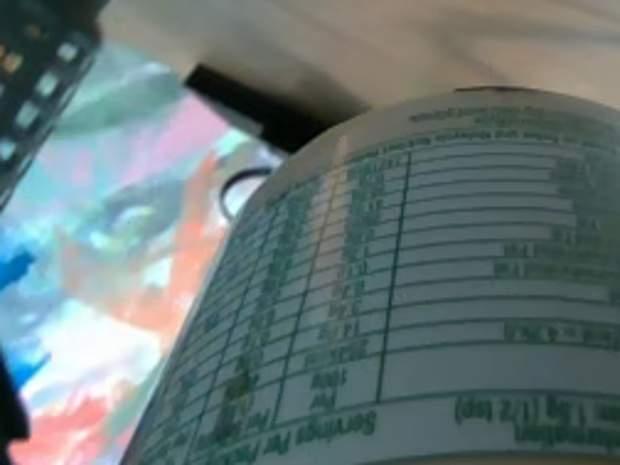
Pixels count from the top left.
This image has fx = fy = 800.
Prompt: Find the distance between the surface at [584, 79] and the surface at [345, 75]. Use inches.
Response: 7

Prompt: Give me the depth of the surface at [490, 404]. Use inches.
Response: 2

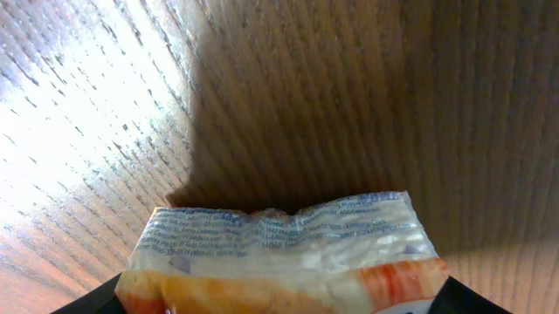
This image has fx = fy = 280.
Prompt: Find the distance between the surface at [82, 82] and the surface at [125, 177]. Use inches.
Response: 1

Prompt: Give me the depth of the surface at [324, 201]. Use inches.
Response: 3

